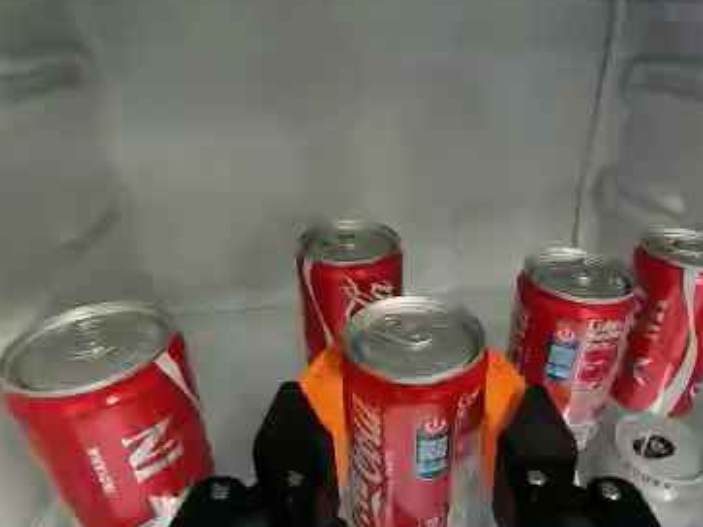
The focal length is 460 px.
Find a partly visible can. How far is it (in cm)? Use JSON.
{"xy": [576, 303], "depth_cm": 20.8}
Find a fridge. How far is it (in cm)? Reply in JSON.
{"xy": [101, 47], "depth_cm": 29.4}
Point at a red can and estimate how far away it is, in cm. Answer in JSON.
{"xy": [101, 396], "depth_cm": 15.1}
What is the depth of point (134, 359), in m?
0.162
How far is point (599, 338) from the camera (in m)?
0.213
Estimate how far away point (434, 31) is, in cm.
33.3
